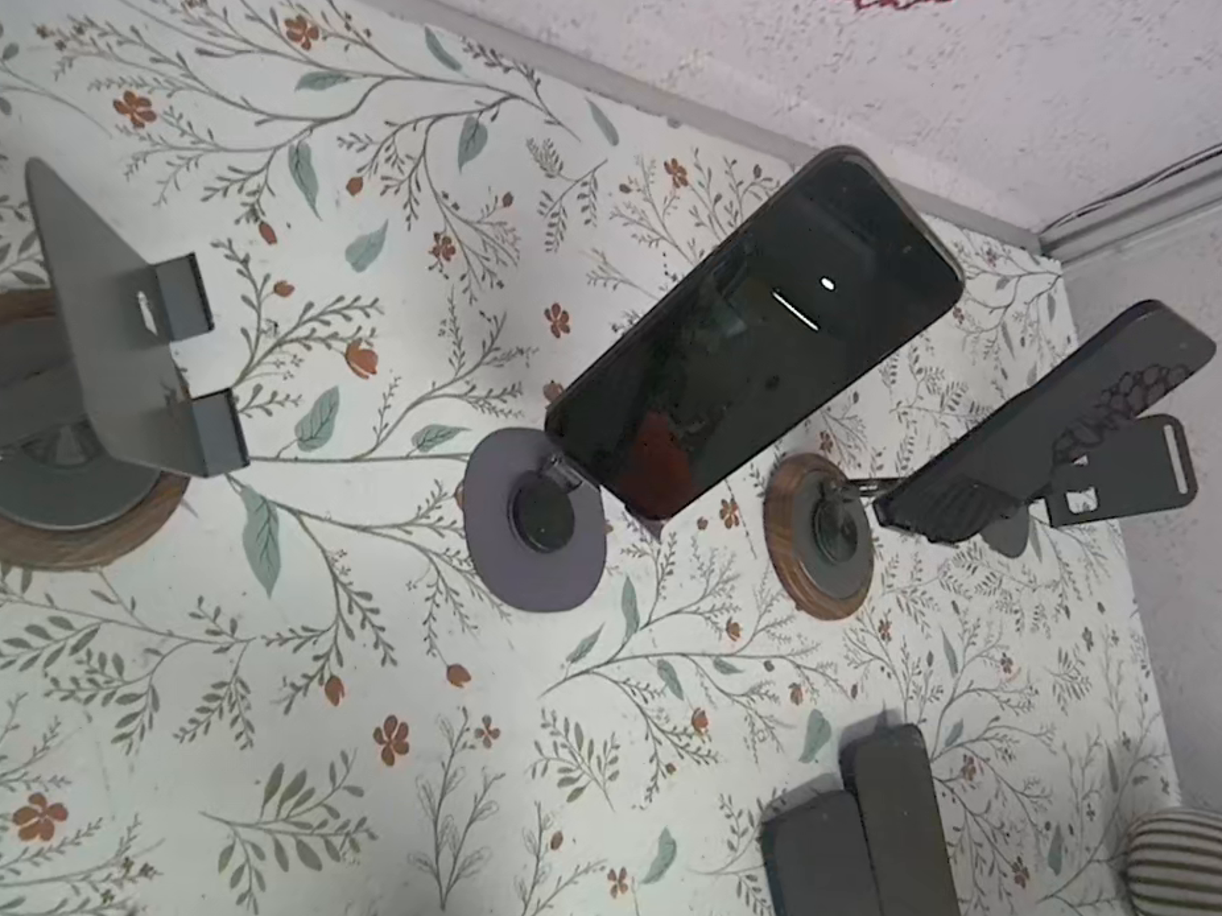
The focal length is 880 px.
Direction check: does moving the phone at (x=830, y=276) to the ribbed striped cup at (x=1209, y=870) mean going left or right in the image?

Right.

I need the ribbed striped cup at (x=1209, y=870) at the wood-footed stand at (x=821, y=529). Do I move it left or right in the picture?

Left.

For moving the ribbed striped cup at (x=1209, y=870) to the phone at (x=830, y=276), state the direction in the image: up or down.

Up.

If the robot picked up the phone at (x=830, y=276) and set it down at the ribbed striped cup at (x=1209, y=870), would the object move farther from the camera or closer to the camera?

Farther.

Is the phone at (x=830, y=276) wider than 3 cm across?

Yes.

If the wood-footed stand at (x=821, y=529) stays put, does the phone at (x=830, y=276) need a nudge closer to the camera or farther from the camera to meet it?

Farther.

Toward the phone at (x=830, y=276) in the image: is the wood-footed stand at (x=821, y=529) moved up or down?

Up.

